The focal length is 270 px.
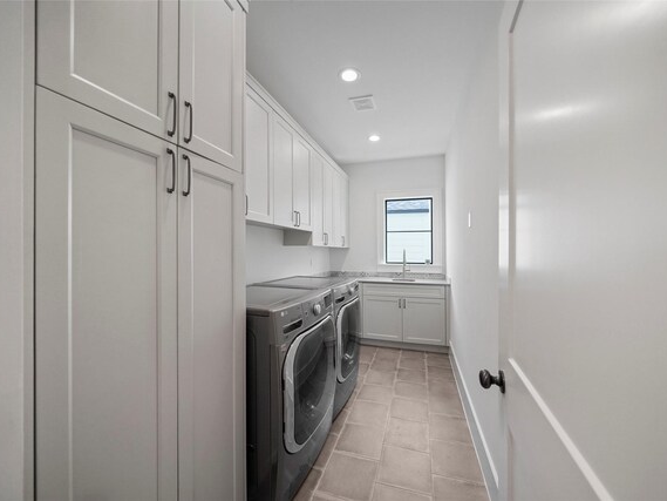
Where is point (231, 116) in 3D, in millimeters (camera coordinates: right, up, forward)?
(-424, 561, 1164)

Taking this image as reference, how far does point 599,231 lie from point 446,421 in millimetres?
2110

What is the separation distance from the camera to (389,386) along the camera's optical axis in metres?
2.51

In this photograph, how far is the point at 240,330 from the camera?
120 cm

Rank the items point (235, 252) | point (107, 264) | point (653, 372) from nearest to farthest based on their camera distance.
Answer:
1. point (653, 372)
2. point (107, 264)
3. point (235, 252)

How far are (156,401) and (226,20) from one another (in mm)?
1424

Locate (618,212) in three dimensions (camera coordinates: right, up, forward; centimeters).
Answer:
(38, 5, 35)

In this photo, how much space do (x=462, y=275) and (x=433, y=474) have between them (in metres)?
1.43

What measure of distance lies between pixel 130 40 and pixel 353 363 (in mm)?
2316

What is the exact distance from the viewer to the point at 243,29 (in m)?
1.22

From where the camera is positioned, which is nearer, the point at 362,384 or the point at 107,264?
the point at 107,264

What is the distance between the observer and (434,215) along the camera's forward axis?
12.3 feet

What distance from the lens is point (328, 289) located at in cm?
186

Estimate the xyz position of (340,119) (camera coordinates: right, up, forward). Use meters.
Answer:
(0.08, 1.25, 2.60)

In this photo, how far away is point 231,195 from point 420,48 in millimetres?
1493

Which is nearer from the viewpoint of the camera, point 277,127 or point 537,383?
point 537,383

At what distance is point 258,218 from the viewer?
1.83 meters

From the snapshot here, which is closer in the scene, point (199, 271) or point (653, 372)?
point (653, 372)

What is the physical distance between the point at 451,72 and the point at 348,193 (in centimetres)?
232

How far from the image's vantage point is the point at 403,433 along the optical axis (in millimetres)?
1870

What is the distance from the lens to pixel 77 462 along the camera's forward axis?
0.66 m

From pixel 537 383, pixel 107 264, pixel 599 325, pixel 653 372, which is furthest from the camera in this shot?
pixel 107 264

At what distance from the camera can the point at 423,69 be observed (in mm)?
1867
